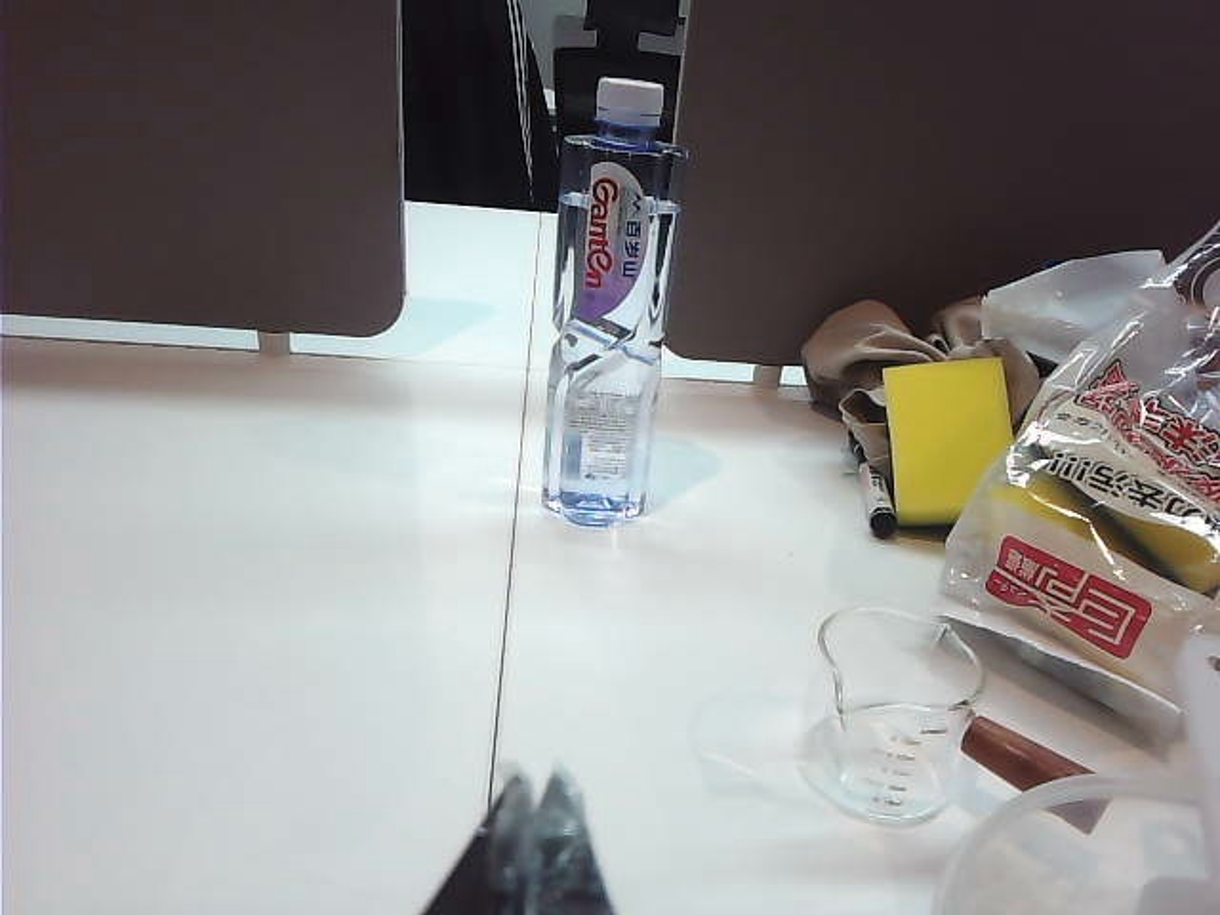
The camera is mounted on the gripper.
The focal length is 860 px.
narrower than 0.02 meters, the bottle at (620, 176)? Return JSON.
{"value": false}
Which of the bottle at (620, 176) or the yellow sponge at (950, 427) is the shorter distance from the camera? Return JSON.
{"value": "bottle"}
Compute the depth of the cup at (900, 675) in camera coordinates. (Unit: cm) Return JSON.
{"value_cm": 39.8}
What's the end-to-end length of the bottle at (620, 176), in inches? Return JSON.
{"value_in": 9.1}
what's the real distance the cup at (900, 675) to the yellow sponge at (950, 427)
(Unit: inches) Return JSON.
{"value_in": 7.2}
